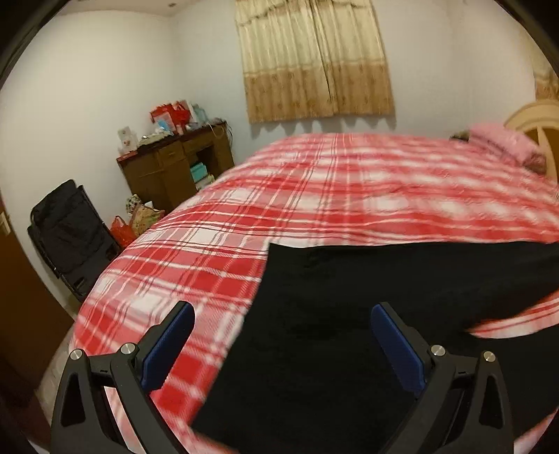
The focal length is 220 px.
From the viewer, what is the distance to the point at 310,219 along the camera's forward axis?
386mm

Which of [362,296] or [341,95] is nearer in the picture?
[362,296]

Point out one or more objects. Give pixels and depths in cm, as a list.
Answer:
- black pants (349,314): 20.0 cm
- red plaid bedspread (314,182): 53.7 cm

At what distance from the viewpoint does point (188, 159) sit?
176.5 cm

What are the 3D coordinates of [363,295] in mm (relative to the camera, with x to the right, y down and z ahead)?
(88, 59, 216)

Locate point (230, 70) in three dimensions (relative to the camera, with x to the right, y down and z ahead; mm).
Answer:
(-567, -1879, 1759)

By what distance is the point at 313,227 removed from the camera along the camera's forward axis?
0.363m

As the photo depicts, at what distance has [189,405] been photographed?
14.2 centimetres

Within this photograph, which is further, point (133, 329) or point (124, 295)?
point (124, 295)

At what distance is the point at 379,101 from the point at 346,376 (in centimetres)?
222.8

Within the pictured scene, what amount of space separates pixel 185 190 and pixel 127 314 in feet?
5.388

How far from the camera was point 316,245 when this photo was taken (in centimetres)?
32.3

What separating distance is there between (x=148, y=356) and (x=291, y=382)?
131 mm

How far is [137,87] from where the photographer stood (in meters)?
1.375

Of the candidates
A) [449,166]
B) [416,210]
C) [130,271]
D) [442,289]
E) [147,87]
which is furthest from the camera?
[147,87]

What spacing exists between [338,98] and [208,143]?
4.450 feet

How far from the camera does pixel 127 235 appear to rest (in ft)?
4.449

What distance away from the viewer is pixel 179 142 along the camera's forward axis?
5.014 ft
